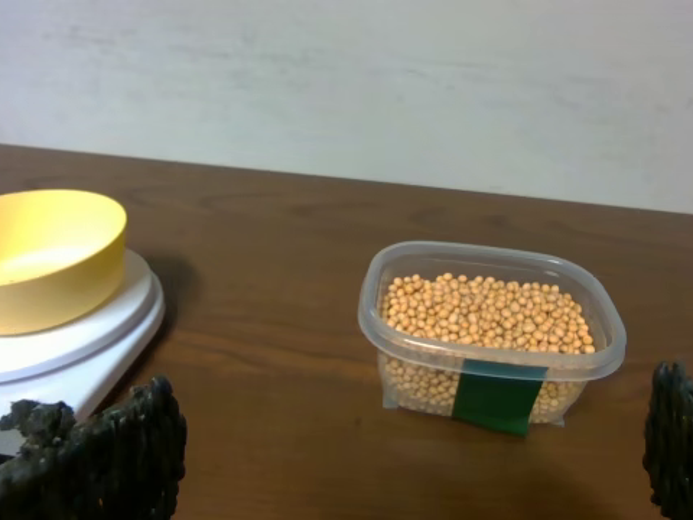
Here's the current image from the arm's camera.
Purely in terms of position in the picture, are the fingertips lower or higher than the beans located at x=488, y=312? lower
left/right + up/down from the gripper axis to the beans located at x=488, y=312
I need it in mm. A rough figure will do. 54 millimetres right, 90 millimetres down
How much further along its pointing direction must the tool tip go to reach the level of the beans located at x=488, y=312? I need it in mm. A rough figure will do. approximately 194 millimetres
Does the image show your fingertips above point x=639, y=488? yes
